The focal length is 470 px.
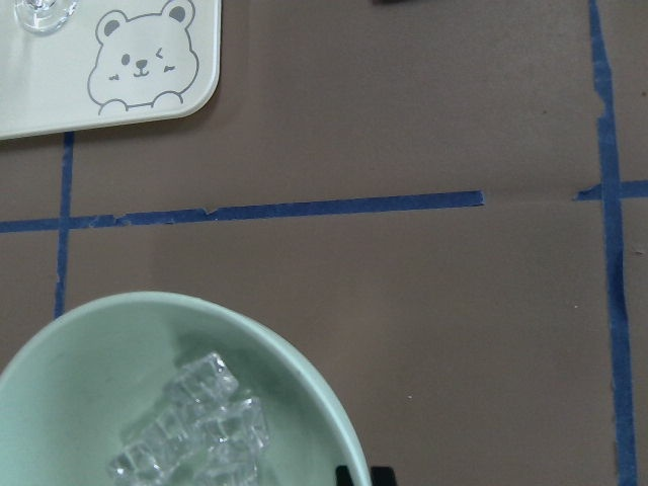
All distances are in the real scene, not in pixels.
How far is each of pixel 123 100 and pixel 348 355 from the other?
0.270 meters

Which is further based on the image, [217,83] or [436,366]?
[217,83]

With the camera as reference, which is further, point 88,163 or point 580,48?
point 88,163

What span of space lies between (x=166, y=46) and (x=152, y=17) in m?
0.031

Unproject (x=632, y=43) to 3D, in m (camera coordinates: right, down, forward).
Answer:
(0.187, -0.121, 0.283)

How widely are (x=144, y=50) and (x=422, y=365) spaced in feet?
1.063

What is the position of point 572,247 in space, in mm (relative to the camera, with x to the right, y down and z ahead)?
(148, 4, 281)

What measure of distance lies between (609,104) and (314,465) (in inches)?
10.43

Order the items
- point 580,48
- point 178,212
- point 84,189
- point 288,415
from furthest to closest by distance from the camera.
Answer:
point 84,189
point 178,212
point 580,48
point 288,415

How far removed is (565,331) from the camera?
0.908 ft

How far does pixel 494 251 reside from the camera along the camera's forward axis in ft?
0.959

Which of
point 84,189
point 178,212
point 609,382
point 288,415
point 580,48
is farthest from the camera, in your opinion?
point 84,189

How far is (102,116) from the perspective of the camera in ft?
1.252

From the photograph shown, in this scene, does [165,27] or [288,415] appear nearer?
[288,415]

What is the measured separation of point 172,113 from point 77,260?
0.142m

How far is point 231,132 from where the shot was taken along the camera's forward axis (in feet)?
1.154

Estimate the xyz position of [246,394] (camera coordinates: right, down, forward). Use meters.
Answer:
(-0.033, 0.064, 0.197)

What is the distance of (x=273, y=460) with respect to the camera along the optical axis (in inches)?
7.65

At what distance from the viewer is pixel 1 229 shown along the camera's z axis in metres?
0.402

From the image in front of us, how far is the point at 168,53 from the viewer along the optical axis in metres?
0.372

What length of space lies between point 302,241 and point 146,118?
15.9cm

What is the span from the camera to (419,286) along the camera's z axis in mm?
302

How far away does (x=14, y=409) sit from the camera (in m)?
0.185
